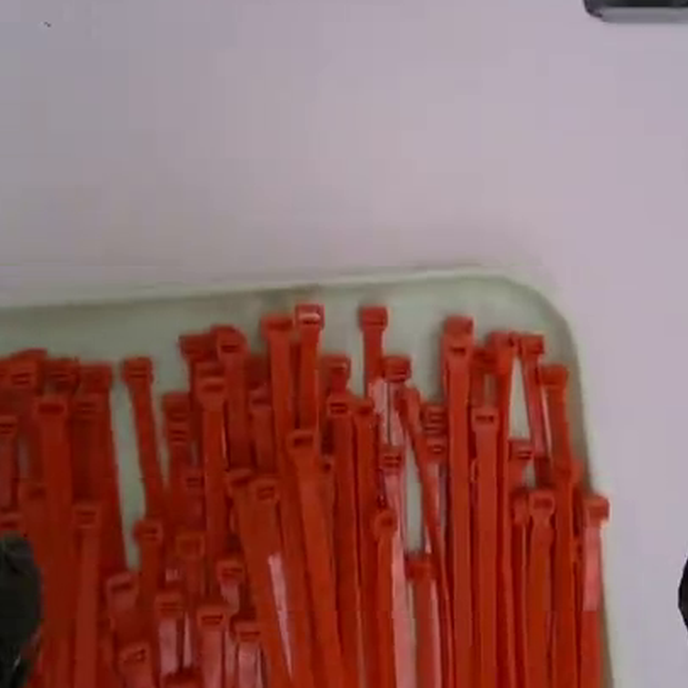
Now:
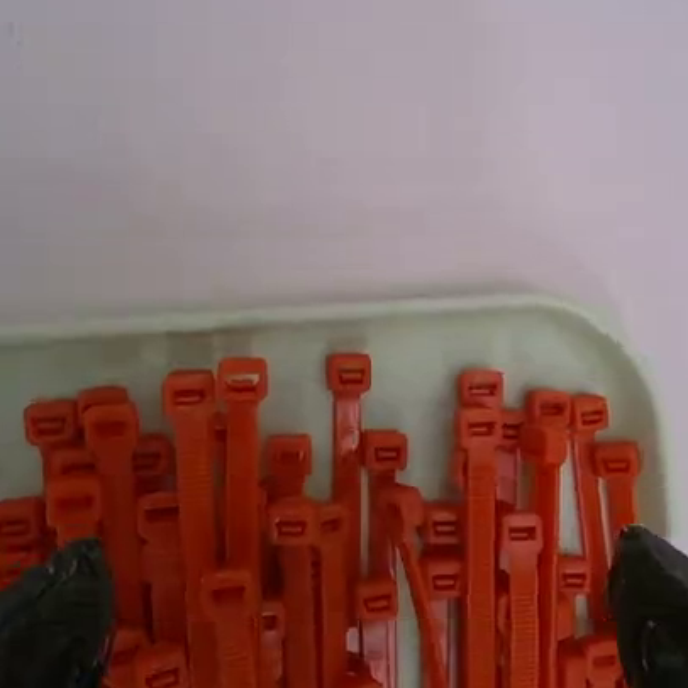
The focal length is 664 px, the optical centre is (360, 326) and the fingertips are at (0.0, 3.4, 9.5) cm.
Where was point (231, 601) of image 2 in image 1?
[304, 446]
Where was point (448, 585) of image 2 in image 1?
[438, 452]
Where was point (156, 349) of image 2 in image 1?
[255, 303]
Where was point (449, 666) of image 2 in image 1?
[440, 503]
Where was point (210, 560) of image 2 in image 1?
[291, 425]
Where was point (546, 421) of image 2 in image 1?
[503, 349]
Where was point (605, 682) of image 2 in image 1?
[542, 517]
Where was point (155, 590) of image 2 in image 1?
[258, 445]
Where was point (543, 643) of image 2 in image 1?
[499, 490]
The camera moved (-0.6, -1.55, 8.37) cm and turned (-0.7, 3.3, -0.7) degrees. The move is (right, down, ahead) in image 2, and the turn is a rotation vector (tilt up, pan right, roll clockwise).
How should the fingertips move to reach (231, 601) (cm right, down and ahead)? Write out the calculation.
Match in image 1: (304, 446)
Lens distortion: small
Without the rotation = (304, 446) rotated by (0.7, -3.3, 0.7) degrees = (264, 437)
Parallax in y = 437 - 601 = -164 px
Pixels from centre = 437 - 326 = 111 px
Depth = (focal length * move down - pixels from centre * move ahead) / parallax = (664 * (-1.55) - 111 * 8.37) / (-164) = (-1029.2 - 929.07) / (-164) = -1958.27 / (-164) = 11.9 cm
Right of the camera = (x - centre x) * depth / focal length = (231 - 360) * 11.9 / 664 = -2.3 cm
Down from the camera = (y - centre y) * depth / focal length = (601 - 326) * 11.9 / 664 = 4.9 cm
From the fingertips = (right, down, depth) - fingertips = (-2.3, 4.9, 11.9) - (0.0, 3.4, 9.5) = (-2.3, 1.5, 2.4) cm
Would closing now pinch that exact spot? no
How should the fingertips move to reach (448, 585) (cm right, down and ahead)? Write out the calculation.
Match in image 1: (438, 452)
Lens distortion: small
Without the rotation = (438, 452) rotated by (0.7, -3.3, 0.7) degrees = (398, 444)
Parallax in y = 444 - 585 = -141 px
Pixels from centre = 444 - 326 = 118 px
Depth = (focal length * move down - pixels from centre * move ahead) / parallax = (664 * (-1.55) - 118 * 8.37) / (-141) = (-1029.2 - 987.66) / (-141) = -2016.86 / (-141) = 14.3 cm
Right of the camera = (x - centre x) * depth / focal length = (448 - 360) * 14.3 / 664 = 1.9 cm
Down from the camera = (y - centre y) * depth / focal length = (585 - 326) * 14.3 / 664 = 5.6 cm
From the fingertips = (right, down, depth) - fingertips = (1.9, 5.6, 14.3) - (0.0, 3.4, 9.5) = (1.9, 2.2, 4.8) cm
Would closing now pinch that exact spot? no
